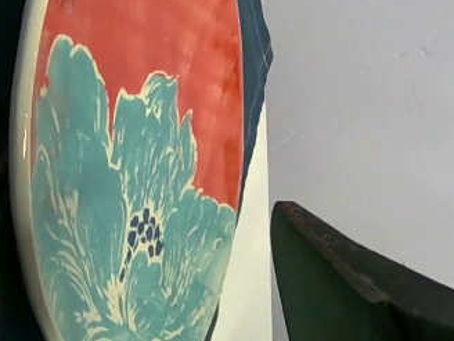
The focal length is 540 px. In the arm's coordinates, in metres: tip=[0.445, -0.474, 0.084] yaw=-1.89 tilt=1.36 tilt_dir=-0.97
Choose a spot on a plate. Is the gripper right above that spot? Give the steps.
Plate: at (132, 126)
Going straight down, the gripper lands at: (53, 206)
Error right in the image ≈ 0.063 m
Error up in the image ≈ 0.026 m
Image right, in the arm's axes = (cos(yaw), sin(yaw)) = (cos(-1.89), sin(-1.89)) = (-0.314, -0.949)
Image up, in the arm's axes = (-sin(yaw), cos(yaw)) = (0.949, -0.314)
Move = error right * image right + error up * image up = 0.063 * (-0.314, -0.949) + 0.026 * (0.949, -0.314) = (0.005, -0.068) m
Goal = tip + move = (0.445, -0.474) + (0.005, -0.068) = (0.450, -0.542) m
Distance to move = sqrt(0.005^2 + (-0.068)^2) = 0.068 m
Lined up (within 0.02 m)? 0.068 >= 0.02, so no
